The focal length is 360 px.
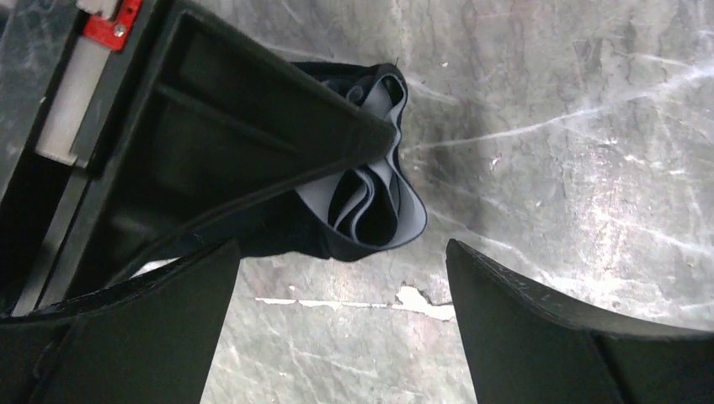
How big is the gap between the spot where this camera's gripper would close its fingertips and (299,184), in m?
0.035

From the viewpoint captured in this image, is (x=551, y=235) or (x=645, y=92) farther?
(x=551, y=235)

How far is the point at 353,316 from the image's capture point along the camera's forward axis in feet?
0.632

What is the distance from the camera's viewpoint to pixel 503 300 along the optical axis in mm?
92

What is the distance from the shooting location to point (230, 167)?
11.6 centimetres

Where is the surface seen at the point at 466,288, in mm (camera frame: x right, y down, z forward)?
(37, 28, 123)

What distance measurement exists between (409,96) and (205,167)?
0.090 m

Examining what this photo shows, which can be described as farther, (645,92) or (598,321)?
(645,92)

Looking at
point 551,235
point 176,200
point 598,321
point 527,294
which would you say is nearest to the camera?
point 598,321

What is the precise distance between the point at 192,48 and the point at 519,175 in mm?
129

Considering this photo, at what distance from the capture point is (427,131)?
0.158 meters

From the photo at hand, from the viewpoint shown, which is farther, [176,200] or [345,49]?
[345,49]

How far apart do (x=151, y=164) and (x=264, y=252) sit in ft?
0.284

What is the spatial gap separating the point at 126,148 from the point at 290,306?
132mm

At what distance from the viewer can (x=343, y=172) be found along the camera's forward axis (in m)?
0.143

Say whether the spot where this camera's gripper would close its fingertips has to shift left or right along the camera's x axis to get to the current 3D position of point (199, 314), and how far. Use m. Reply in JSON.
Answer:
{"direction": "left", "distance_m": 0.043}

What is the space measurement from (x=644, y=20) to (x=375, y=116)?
101 millimetres

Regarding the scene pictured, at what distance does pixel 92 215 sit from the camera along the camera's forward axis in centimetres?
9.5

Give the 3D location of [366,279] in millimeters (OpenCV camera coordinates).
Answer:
(5, 38, 185)

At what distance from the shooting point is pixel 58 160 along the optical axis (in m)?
0.085

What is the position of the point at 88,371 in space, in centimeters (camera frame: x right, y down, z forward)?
(-5.0, 3.1, 6.7)

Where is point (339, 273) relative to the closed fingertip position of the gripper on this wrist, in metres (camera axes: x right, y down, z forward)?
(-0.002, 0.019, 0.039)

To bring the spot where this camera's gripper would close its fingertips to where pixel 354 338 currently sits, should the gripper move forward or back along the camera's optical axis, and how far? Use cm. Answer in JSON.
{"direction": "forward", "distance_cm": 4.7}

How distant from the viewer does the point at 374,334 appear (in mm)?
191

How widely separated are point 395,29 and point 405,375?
17.0cm

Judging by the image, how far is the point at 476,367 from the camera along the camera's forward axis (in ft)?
0.367

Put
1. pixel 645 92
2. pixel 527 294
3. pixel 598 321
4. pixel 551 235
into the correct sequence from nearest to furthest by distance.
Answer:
pixel 598 321 < pixel 527 294 < pixel 645 92 < pixel 551 235
